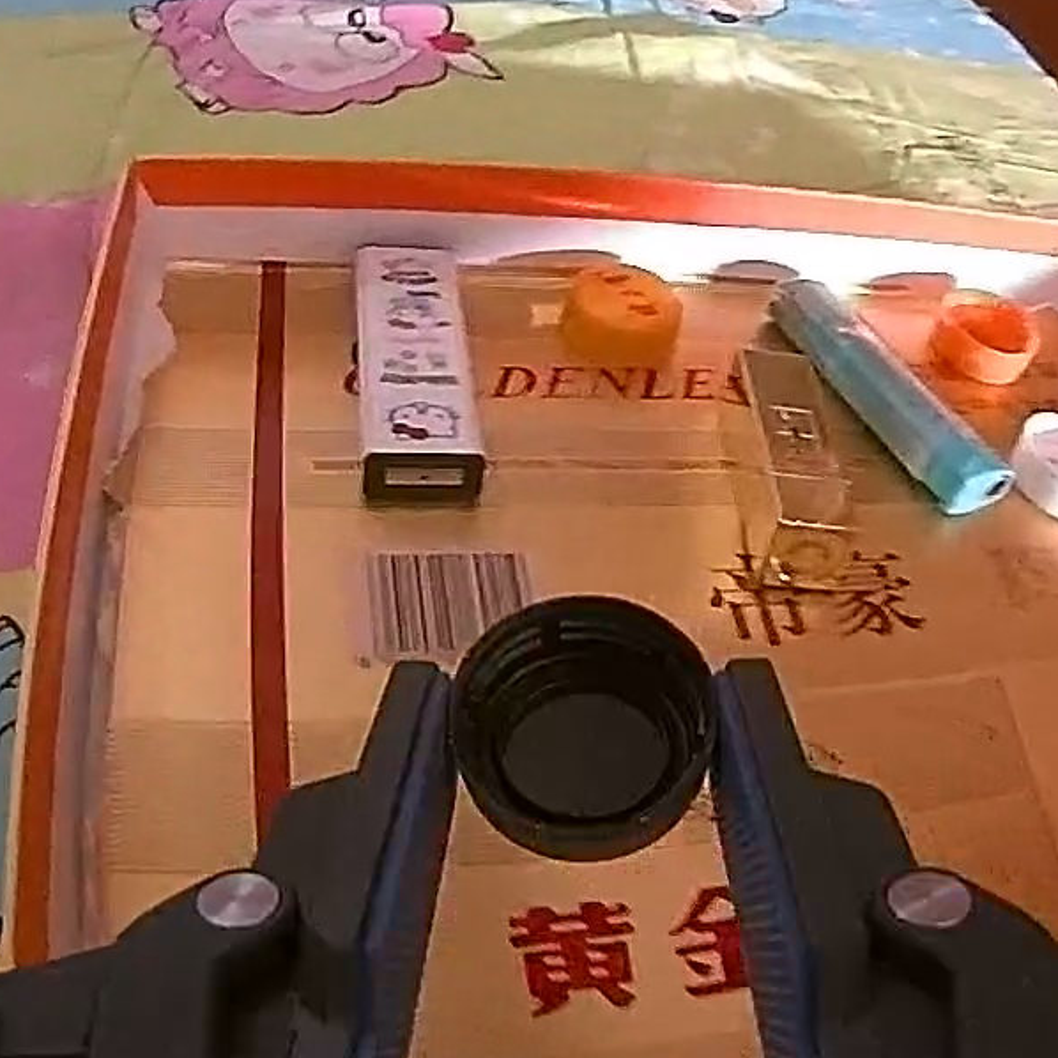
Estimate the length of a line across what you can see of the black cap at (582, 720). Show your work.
True span ≈ 3.1 cm
Edge pixels: (582, 595), (582, 862)
Span in the image = 862 − 595 = 267 px
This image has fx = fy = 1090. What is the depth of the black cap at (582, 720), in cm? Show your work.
Distance = focal length × true span / span in the image = 1090 × 3.1 / 267 = 12.7 cm
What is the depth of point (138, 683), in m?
0.177
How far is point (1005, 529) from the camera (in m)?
0.249
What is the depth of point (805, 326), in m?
0.281
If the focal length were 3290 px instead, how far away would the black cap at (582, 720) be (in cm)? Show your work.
Distance = focal length × true span / span in the image = 3290 × 3.1 / 267 = 38.2 cm
